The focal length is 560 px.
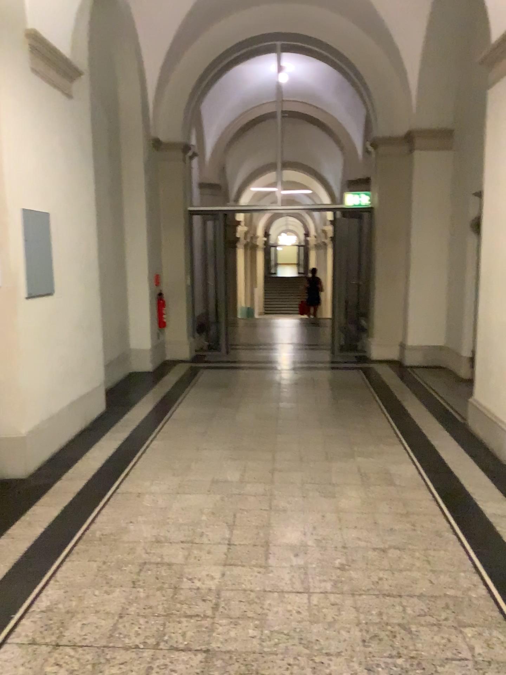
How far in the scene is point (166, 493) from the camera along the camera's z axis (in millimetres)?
3553

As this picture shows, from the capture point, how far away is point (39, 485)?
368 centimetres

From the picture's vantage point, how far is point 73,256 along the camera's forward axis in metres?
4.72

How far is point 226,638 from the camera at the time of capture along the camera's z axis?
2211 mm

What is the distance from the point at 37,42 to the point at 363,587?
4062 mm

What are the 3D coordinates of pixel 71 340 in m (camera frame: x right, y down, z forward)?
(-1.51, 0.08, 4.66)

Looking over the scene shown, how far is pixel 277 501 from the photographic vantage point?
3438 mm

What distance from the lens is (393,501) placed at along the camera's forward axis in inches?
134

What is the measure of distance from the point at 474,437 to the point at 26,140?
4007 millimetres

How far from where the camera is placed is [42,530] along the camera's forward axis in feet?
10.1

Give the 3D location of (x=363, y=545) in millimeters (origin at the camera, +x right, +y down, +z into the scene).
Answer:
(580, 1119, 2900)

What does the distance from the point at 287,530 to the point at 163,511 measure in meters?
0.75

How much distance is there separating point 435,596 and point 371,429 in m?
2.33

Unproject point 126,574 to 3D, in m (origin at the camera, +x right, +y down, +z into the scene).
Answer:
(-0.60, 1.16, 2.65)

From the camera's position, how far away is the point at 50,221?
13.8 ft

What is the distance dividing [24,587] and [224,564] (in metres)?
0.92

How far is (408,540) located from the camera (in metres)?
2.94

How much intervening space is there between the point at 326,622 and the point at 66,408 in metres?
2.93
